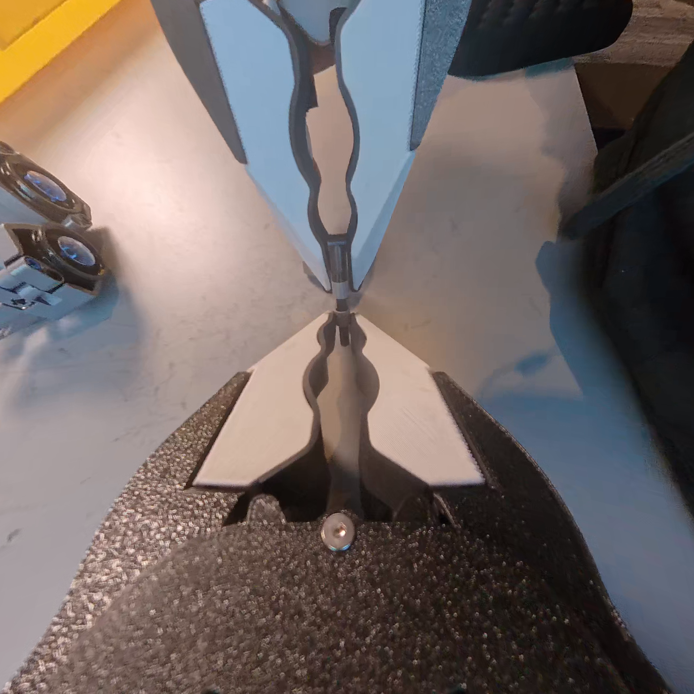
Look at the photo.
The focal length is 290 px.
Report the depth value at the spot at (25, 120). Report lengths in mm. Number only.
204
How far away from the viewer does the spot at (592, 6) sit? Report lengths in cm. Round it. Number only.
22
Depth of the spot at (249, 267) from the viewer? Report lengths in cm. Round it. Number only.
17
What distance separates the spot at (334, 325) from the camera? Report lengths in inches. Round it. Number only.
5
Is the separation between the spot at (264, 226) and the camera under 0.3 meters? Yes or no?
yes
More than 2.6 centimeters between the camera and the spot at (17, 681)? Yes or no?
yes
